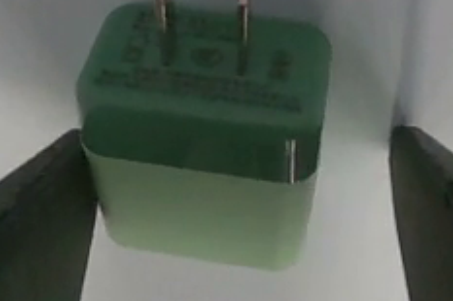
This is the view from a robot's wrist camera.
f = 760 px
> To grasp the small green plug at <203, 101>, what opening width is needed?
4 centimetres
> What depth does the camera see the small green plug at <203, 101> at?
12 centimetres
